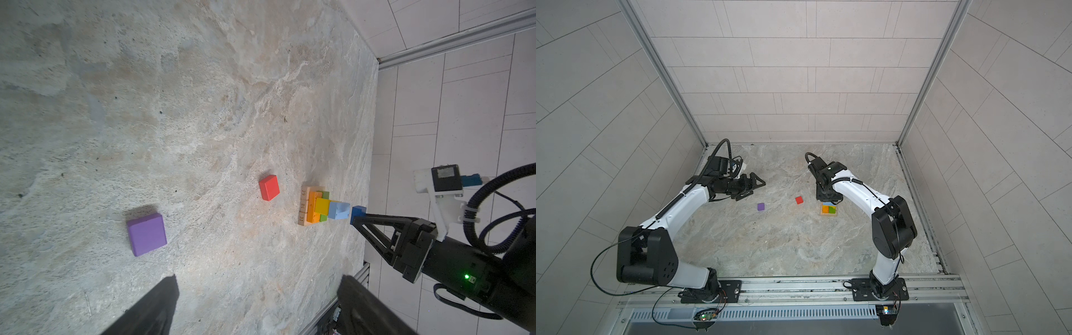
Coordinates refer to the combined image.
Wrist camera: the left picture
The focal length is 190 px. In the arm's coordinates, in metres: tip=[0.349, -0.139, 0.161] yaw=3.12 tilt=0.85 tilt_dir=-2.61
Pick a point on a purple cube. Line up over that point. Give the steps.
Purple cube: pixel (147, 234)
Where the gripper would land: (163, 226)
Offset right in the picture ≈ -0.015 m
Offset up in the picture ≈ -0.005 m
Picture right, in the arm's axes = (cos(yaw), sin(yaw)) = (cos(3.12), sin(3.12)) = (-1.000, 0.022)
Picture up, in the arm's axes = (-sin(yaw), cos(yaw)) = (-0.022, -1.000)
Move = offset right * picture right + offset up * picture up = -0.015 * (-1.000, 0.022) + (-0.005) * (-0.022, -1.000) = (0.015, 0.005) m
Goal = tip + move = (0.349, -0.139) + (0.015, 0.005) = (0.364, -0.134) m
Length of the move = sqrt(0.015^2 + 0.005^2) = 0.016 m
Lined up before moving (within 0.02 m)? 0.016 < 0.02, so yes
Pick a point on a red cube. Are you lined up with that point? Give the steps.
Red cube: pixel (269, 188)
Where the gripper would land: (163, 226)
Offset right in the picture ≈ 0.159 m
Offset up in the picture ≈ 0.024 m
Picture right, in the arm's axes = (cos(yaw), sin(yaw)) = (cos(3.12), sin(3.12)) = (-1.000, 0.022)
Picture up, in the arm's axes = (-sin(yaw), cos(yaw)) = (-0.022, -1.000)
Move = offset right * picture right + offset up * picture up = 0.159 * (-1.000, 0.022) + 0.024 * (-0.022, -1.000) = (-0.160, -0.021) m
Goal = tip + move = (0.349, -0.139) + (-0.160, -0.021) = (0.189, -0.160) m
Length of the move = sqrt((-0.160)^2 + (-0.021)^2) = 0.161 m
Lined up (within 0.02 m)? 0.161 >= 0.02, so no
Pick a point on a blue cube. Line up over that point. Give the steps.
Blue cube: pixel (358, 212)
Where the gripper would land: (163, 226)
Offset right in the picture ≈ 0.287 m
Offset up in the picture ≈ -0.019 m, ignoring height (the point only appears above the landing spot because of the viewpoint)
Picture right, in the arm's axes = (cos(yaw), sin(yaw)) = (cos(3.12), sin(3.12)) = (-1.000, 0.022)
Picture up, in the arm's axes = (-sin(yaw), cos(yaw)) = (-0.022, -1.000)
Move = offset right * picture right + offset up * picture up = 0.287 * (-1.000, 0.022) + (-0.019) * (-0.022, -1.000) = (-0.287, 0.025) m
Goal = tip + move = (0.349, -0.139) + (-0.287, 0.025) = (0.062, -0.114) m
Length of the move = sqrt((-0.287)^2 + 0.025^2) = 0.288 m
Lined up before moving (within 0.02 m)? 0.288 >= 0.02, so no
